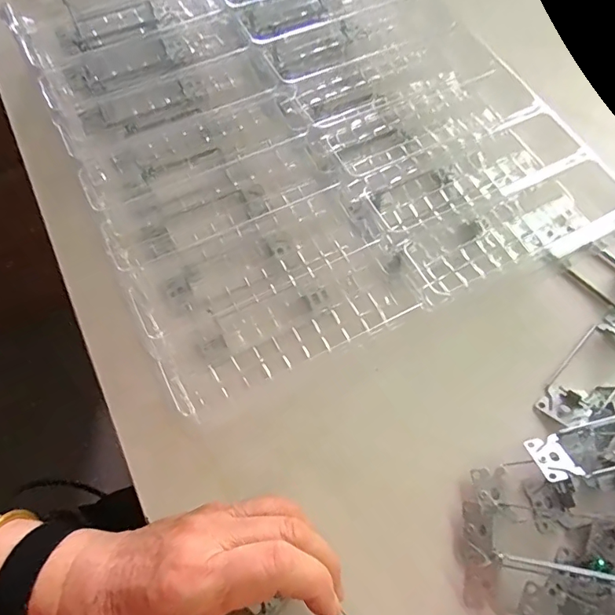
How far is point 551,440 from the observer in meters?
0.284

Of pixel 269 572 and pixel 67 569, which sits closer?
pixel 269 572

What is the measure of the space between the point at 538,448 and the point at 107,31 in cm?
48.0

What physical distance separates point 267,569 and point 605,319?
30.3 centimetres

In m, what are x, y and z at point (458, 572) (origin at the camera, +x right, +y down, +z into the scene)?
(0.092, 0.163, 0.272)

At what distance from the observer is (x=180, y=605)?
204 mm

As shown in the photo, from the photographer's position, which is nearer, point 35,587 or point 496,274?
point 35,587

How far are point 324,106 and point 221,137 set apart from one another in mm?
94

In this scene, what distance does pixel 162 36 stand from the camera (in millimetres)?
418

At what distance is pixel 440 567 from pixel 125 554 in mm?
186

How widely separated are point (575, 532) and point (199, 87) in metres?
0.433

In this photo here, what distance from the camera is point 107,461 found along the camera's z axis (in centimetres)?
42.2

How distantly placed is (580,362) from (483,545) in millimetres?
152

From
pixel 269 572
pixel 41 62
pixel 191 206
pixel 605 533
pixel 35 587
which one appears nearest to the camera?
pixel 269 572

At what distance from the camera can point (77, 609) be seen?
224 millimetres

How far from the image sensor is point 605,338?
34.0cm

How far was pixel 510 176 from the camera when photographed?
1.179 feet

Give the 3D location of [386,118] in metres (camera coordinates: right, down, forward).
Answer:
(0.064, -0.151, 0.381)

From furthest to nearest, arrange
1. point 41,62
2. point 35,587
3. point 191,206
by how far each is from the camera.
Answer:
point 41,62 → point 191,206 → point 35,587

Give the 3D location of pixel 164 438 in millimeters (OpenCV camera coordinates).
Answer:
(-98, 90, 309)

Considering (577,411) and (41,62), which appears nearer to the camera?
(577,411)

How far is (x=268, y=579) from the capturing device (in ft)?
0.672

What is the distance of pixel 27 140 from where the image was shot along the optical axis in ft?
1.245
